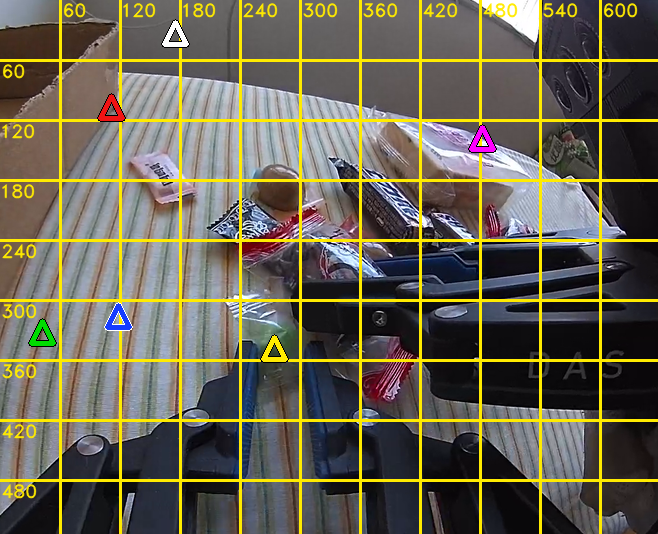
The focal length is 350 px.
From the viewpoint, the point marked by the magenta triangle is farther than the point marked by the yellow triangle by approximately 15.9cm.
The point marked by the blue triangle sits 11.3cm from the camera.
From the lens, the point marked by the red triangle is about 18.7cm away.
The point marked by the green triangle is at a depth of 9.5cm.
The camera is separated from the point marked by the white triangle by 45.9cm.
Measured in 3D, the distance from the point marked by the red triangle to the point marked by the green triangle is 17.0cm.
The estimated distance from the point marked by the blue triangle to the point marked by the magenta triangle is 30.7cm.
